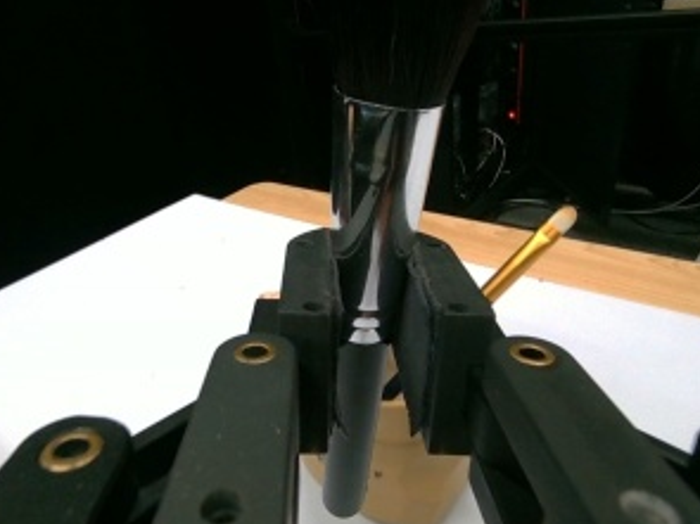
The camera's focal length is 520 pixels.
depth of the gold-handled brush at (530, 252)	190 mm.
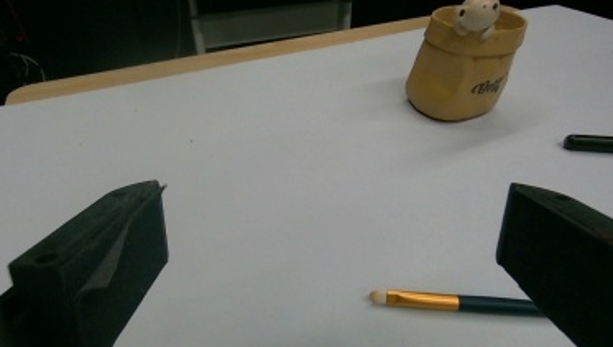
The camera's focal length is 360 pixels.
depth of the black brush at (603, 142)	278 mm.
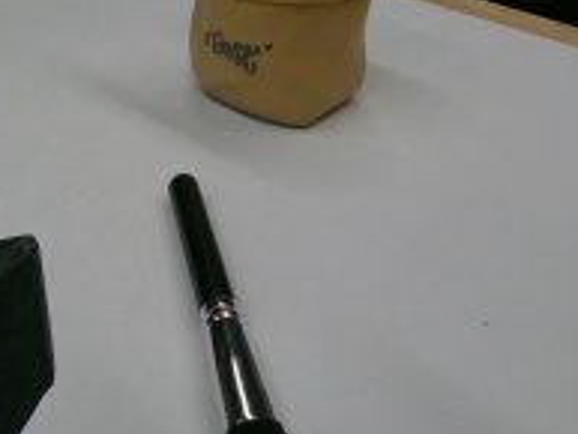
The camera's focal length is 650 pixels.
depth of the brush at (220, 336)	186 mm.
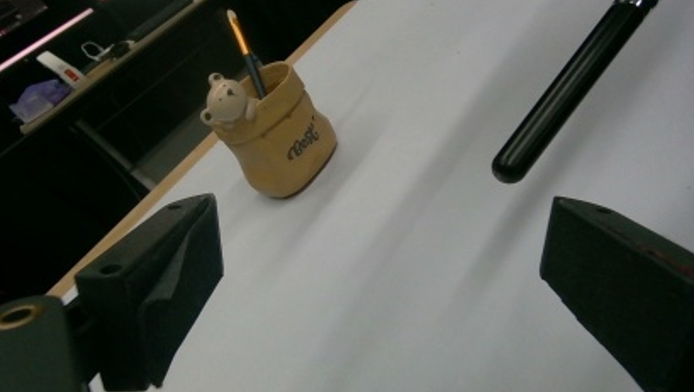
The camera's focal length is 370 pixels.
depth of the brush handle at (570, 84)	125 mm.
